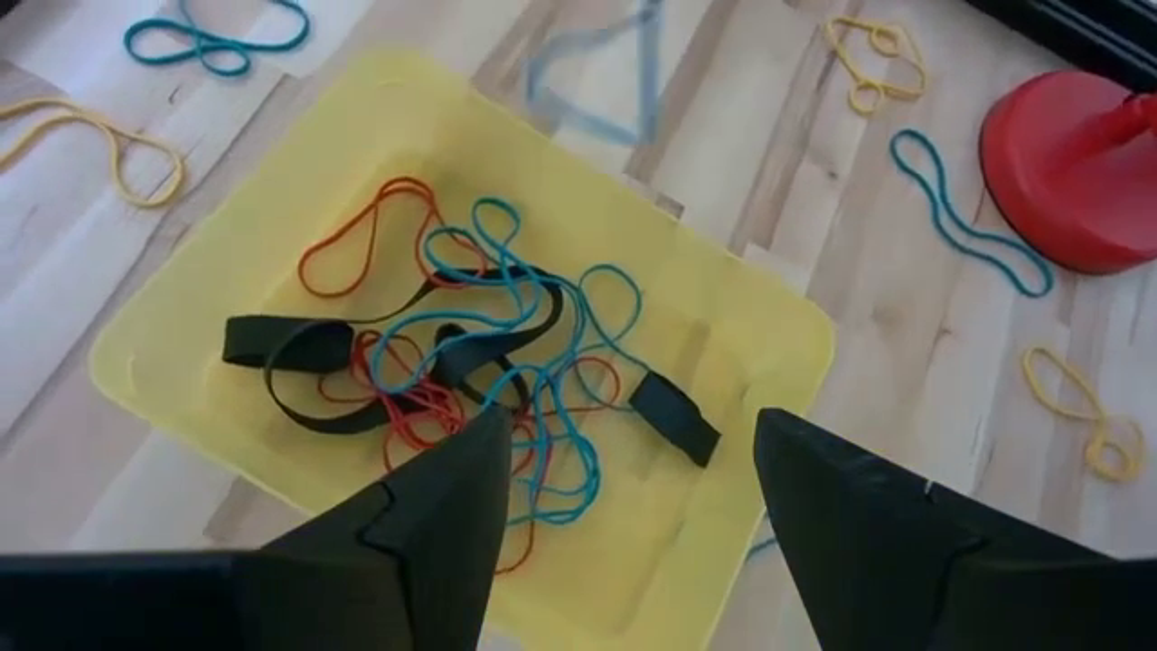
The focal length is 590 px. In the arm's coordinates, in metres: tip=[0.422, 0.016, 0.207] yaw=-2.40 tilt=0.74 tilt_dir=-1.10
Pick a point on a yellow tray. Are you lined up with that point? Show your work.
Yellow tray: at (620, 586)
Where the gripper would land if lowered vertically: (515, 504)
Error right in the image ~ 0.053 m
Error up in the image ~ -0.037 m
Image right, in the arm's axes = (cos(yaw), sin(yaw)) = (cos(-2.40), sin(-2.40)) = (-0.737, -0.675)
Image up, in the arm's axes = (-sin(yaw), cos(yaw)) = (0.675, -0.737)
Move = error right * image right + error up * image up = 0.053 * (-0.737, -0.675) + (-0.037) * (0.675, -0.737) = (-0.064, -0.009) m
Target = tip + move = (0.422, 0.016) + (-0.064, -0.009) = (0.358, 0.007) m
Length of the move = sqrt((-0.064)**2 + (-0.009)**2) = 0.065 m
Lined up (within 0.02 m)? 0.065 >= 0.02, so no
